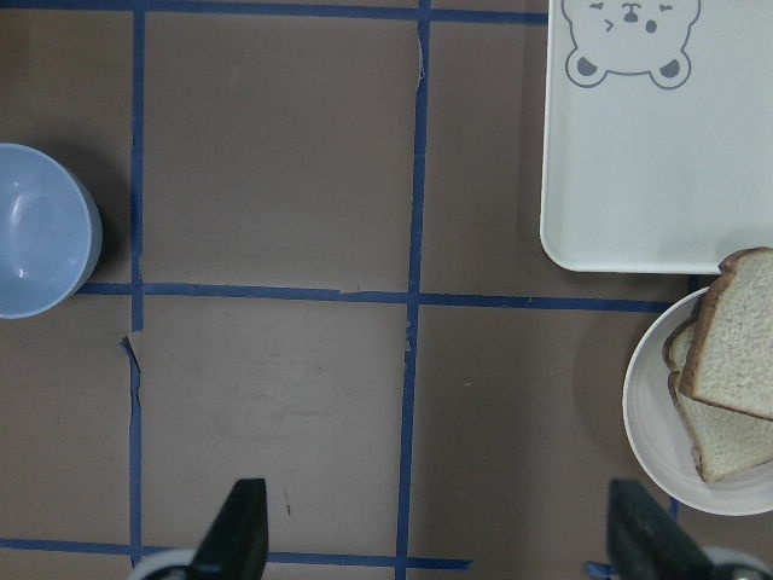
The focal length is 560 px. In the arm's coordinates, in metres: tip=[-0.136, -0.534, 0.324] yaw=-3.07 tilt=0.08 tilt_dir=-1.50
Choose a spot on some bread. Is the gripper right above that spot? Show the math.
Bread: at (728, 367)
Spot straight below the gripper: (407, 346)
Gap right in the picture ≈ 0.251 m
Gap up in the picture ≈ -0.017 m
Picture right, in the arm's axes = (cos(yaw), sin(yaw)) = (cos(-3.07), sin(-3.07)) = (-0.997, -0.072)
Picture up, in the arm's axes = (-sin(yaw), cos(yaw)) = (0.072, -0.997)
Move = gap right × picture right + gap up × picture up = 0.251 × (-0.997, -0.072) + (-0.017) × (0.072, -0.997) = (-0.251, -0.001) m
New position = tip + move = (-0.136, -0.534) + (-0.251, -0.001) = (-0.387, -0.535) m
Length of the move = √((-0.251)² + (-0.001)²) = 0.251 m
Lined up (within 0.02 m)? 0.251 ≥ 0.02, so no
